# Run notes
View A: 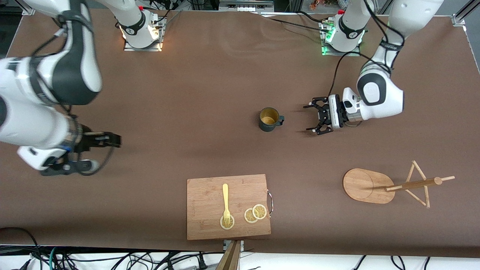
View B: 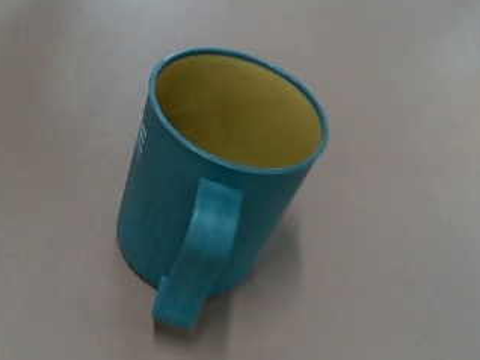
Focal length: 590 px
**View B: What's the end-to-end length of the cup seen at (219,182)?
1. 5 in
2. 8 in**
1

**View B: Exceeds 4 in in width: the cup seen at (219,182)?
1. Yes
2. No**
2

